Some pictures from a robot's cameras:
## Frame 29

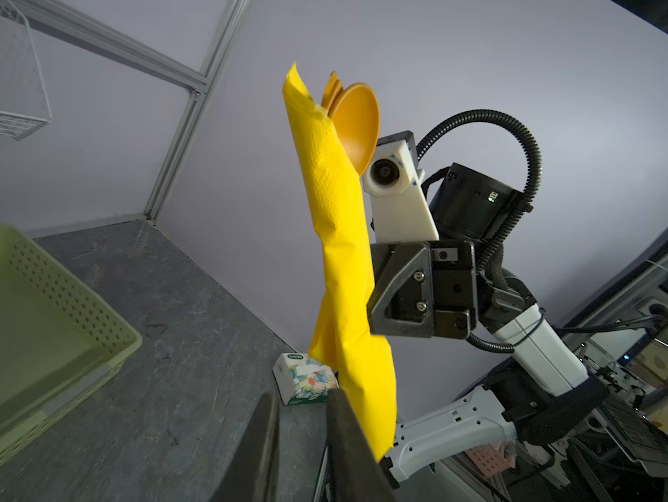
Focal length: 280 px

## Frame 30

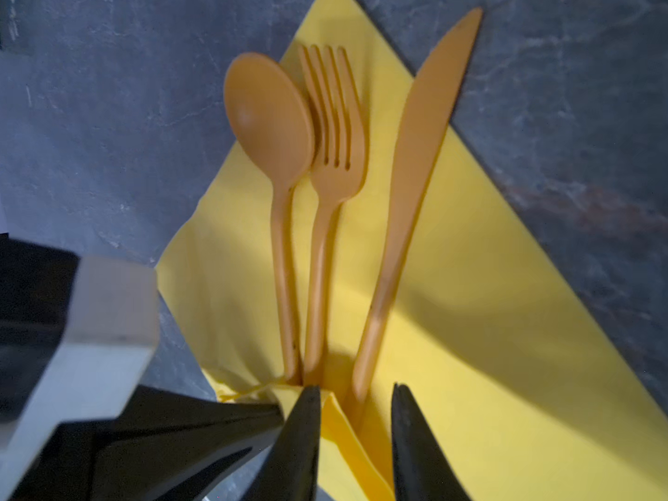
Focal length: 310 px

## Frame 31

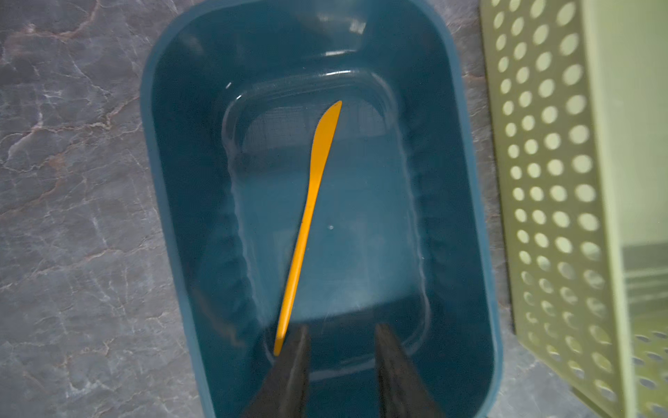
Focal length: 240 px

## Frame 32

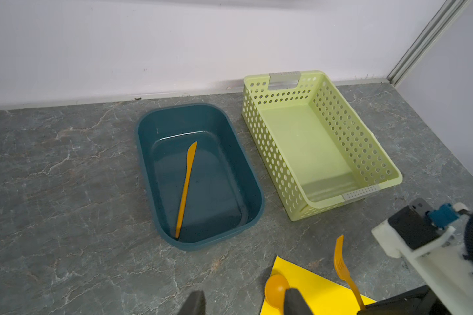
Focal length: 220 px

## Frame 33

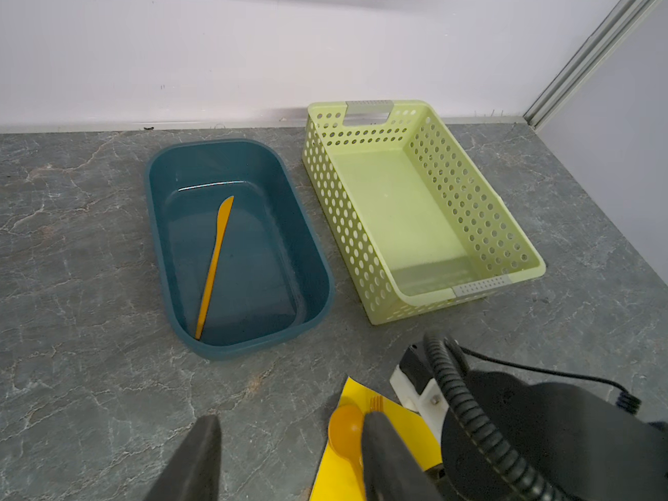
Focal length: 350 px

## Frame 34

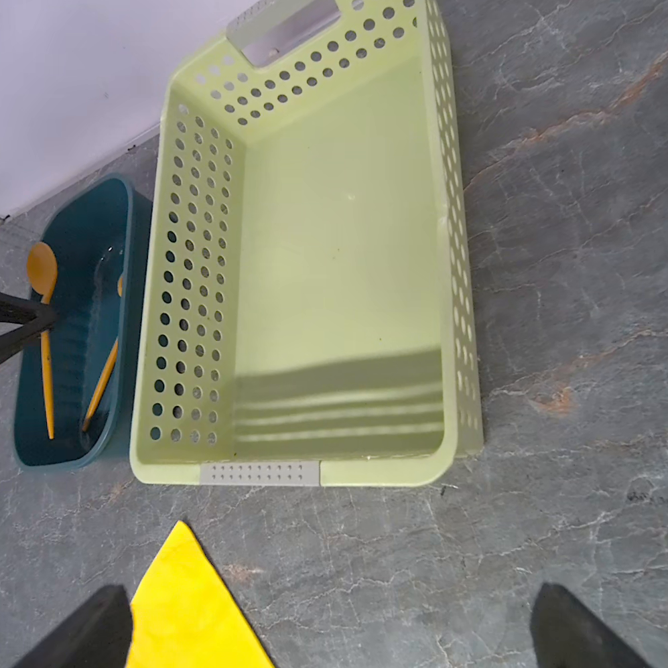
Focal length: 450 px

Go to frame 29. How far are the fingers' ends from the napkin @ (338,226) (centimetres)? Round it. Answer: Around 8cm, I'd say.
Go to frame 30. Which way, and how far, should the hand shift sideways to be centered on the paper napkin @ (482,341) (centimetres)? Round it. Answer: About 4cm right.
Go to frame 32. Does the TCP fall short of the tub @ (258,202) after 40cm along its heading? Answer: No
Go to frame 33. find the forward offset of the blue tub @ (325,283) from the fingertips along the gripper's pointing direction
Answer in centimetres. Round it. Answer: 24cm forward.
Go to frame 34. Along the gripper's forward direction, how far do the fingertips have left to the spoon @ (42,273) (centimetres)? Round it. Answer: 34cm forward.
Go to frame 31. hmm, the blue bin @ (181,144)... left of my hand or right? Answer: My answer: left.
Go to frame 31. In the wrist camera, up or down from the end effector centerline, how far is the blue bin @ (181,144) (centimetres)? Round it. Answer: Jog 6cm up.
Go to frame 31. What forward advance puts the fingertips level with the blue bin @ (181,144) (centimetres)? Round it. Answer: Around 7cm to go.
